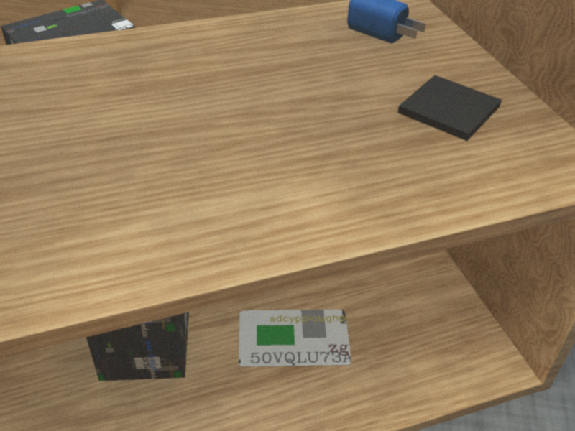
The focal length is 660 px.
The tile at (450, 107) — depth in cm?

Approximately 41.1 cm.

is the spot at pixel (74, 7) further away than 100 cm from cam
(Y/N)

N.

How far back from the lens is the charger at (382, 19) in cm?

Approximately 46.7 cm.

closer to camera: the spot at pixel (65, 189) or the card at (293, 338)?

The spot at pixel (65, 189).

How much more remote from the camera is the spot at pixel (159, 327) than the spot at pixel (407, 256) in cm?

Approximately 11.4 cm.

What's the distance to the spot at pixel (327, 301) from the camera position in cm?

Approximately 55.0 cm.

